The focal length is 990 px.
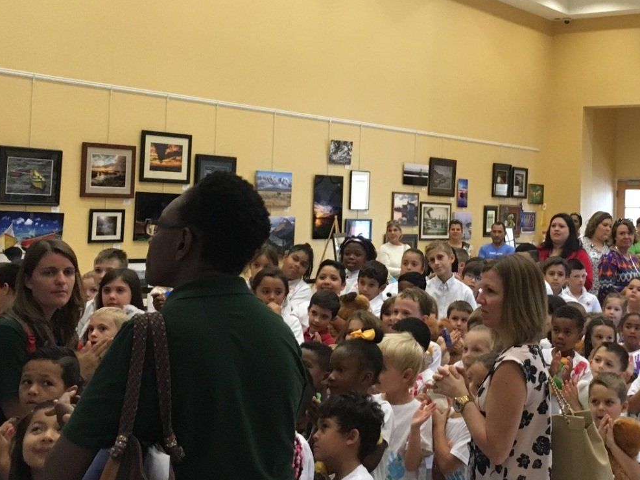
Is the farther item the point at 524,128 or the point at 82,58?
the point at 524,128

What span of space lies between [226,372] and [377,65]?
12.7m

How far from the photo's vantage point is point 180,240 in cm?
228

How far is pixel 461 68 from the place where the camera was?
1632 cm

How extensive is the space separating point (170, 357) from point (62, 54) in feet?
29.2

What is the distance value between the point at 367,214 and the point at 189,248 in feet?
39.8

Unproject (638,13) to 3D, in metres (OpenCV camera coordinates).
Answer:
(5.97, -4.24, 17.89)

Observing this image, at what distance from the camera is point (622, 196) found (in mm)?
20562

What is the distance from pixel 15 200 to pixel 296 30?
4.71m

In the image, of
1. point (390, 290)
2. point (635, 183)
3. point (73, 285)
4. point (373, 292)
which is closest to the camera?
point (73, 285)

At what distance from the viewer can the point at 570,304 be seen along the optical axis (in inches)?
222

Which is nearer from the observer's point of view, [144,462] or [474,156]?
[144,462]

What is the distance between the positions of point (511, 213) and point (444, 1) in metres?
4.15

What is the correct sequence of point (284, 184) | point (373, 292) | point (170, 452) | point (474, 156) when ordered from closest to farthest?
1. point (170, 452)
2. point (373, 292)
3. point (284, 184)
4. point (474, 156)

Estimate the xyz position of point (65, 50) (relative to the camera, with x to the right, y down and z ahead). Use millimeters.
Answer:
(-2614, -1970, 10462)

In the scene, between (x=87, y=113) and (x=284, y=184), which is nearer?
(x=87, y=113)

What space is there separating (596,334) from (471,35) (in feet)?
38.6

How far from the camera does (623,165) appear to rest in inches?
806

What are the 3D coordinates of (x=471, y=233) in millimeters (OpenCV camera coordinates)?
(2565, -111, 16708)

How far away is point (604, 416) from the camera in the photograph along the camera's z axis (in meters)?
4.25

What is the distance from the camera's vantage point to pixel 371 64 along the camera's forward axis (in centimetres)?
1438

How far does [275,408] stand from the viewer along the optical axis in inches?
88.9

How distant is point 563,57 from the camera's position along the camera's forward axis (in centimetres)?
1886
